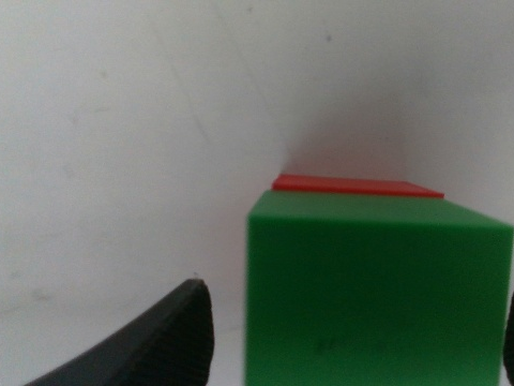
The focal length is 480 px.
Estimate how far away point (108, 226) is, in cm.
18.4
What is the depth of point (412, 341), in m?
0.10
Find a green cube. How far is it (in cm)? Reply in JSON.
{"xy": [378, 284], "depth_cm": 10.1}
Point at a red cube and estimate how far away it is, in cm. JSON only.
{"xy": [356, 187], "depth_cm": 16.8}
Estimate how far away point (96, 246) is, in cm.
18.5
